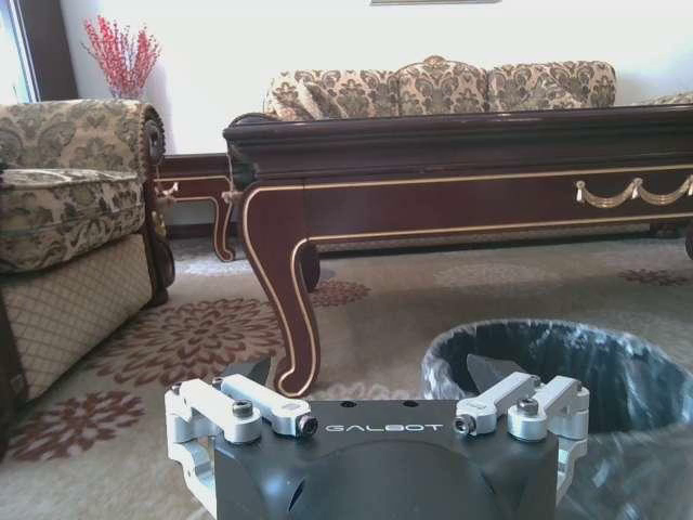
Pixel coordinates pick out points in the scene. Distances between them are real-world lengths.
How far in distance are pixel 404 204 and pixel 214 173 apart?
1399mm

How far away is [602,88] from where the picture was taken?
2.458 m

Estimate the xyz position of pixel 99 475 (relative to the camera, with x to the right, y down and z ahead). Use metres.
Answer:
(-0.381, 0.320, 0.649)

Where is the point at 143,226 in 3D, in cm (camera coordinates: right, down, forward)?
(-62.9, -12.0, 131.0)

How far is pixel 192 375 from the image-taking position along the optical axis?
94.8 centimetres

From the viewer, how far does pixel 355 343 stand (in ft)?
3.522

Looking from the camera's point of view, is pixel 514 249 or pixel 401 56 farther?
pixel 401 56

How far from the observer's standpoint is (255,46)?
256.4cm

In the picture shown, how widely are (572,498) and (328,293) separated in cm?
122.6

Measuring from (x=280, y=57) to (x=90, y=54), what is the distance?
3.672 feet

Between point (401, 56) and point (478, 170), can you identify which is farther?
point (401, 56)

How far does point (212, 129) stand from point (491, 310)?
83.76 inches

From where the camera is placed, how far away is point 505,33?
264.7cm

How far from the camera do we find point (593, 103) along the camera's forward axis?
7.931ft

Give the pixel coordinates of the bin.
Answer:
(563, 369)

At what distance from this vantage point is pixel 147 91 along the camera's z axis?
101.35 inches

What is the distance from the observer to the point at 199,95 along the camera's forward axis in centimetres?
260.4

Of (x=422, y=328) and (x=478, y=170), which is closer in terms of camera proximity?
(x=478, y=170)
